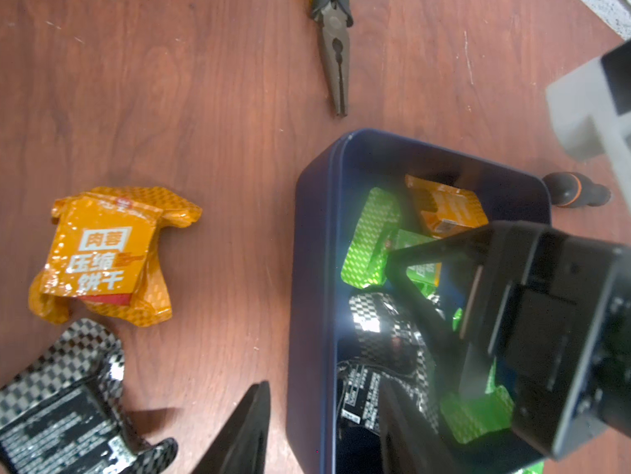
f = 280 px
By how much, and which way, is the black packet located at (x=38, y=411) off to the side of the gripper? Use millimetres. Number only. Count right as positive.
-121
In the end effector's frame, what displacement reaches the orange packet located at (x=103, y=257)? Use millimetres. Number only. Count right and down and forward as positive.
-98, -24, +41
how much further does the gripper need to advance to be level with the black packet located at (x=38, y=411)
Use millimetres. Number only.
9
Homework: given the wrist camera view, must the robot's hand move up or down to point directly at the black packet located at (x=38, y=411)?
down
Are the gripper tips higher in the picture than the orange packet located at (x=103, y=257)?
no
